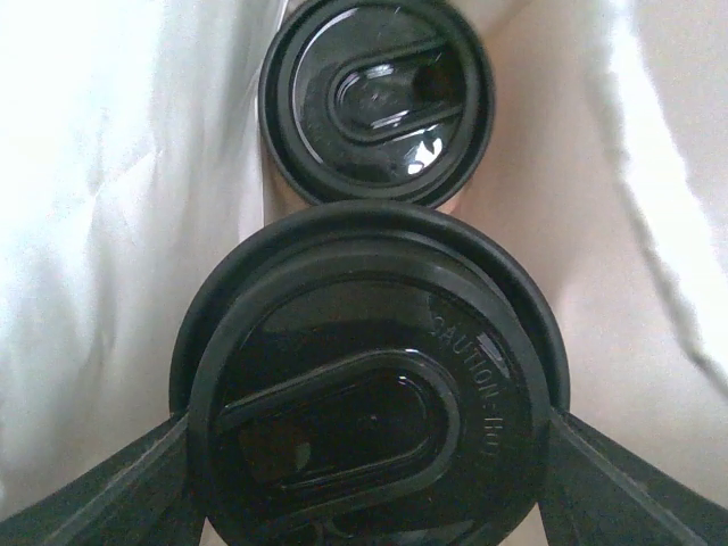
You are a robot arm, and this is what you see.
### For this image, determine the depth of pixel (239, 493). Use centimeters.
8.8 centimeters

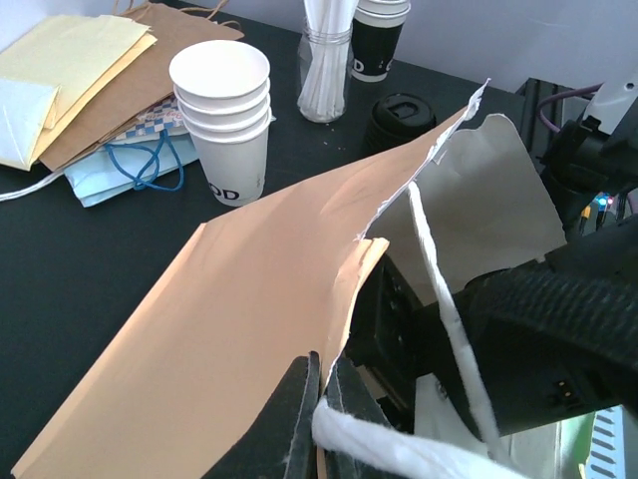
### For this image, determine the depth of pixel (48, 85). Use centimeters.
46.4 centimeters

